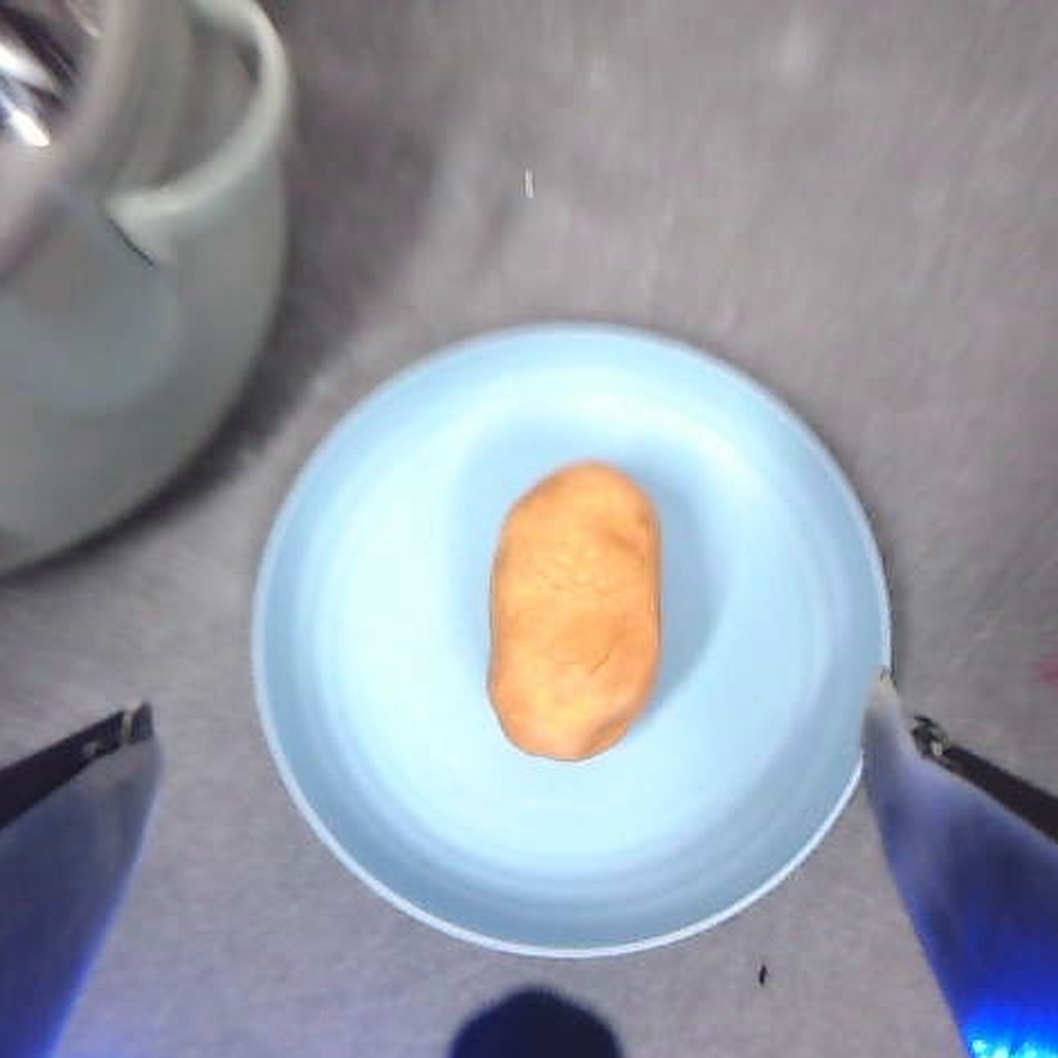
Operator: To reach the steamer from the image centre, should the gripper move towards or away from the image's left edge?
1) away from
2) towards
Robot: 2
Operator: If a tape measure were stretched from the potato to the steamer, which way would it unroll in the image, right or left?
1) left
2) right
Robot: 1
